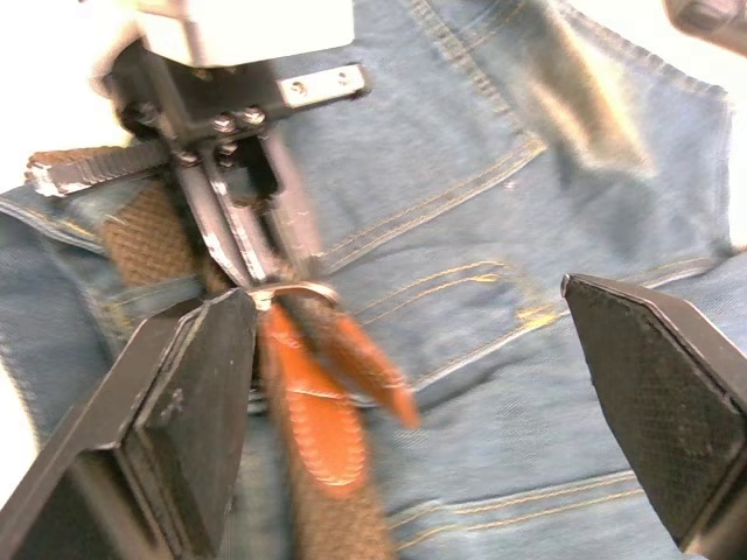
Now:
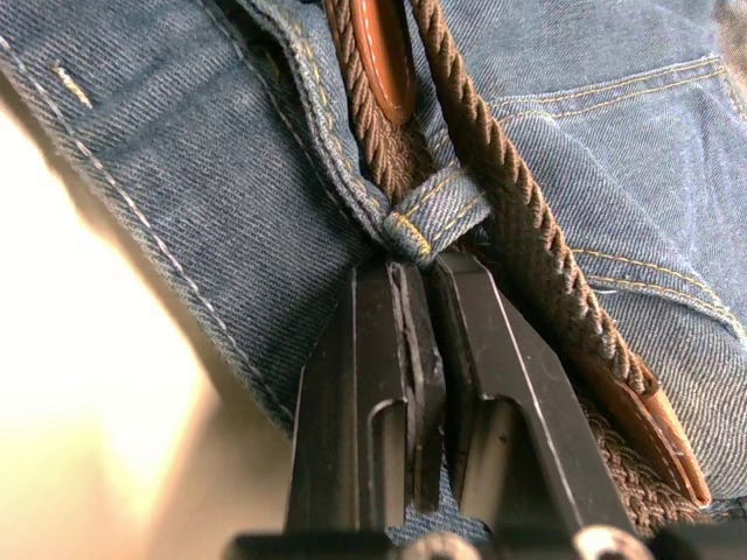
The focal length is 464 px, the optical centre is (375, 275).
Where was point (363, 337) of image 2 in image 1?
on the gripper
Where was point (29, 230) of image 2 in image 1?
out of view
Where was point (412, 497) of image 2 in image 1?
on the gripper
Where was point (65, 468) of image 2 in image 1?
out of view
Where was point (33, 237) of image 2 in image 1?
out of view
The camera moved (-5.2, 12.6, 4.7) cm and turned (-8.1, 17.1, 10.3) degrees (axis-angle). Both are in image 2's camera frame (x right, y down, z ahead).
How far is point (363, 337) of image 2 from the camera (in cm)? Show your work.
Match in image 1: it moves with the camera, so can't triangulate
Estimated depth ≈ 6.5 cm
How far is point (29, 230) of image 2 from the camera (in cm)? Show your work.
Match in image 1: out of view, so can't triangulate
Estimated depth ≈ 8.4 cm
